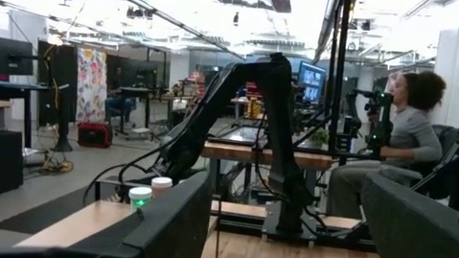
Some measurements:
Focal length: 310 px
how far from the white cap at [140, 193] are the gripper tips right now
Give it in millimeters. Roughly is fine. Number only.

319

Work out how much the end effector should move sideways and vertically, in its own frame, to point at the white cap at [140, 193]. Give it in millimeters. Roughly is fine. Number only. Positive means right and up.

-163, -143

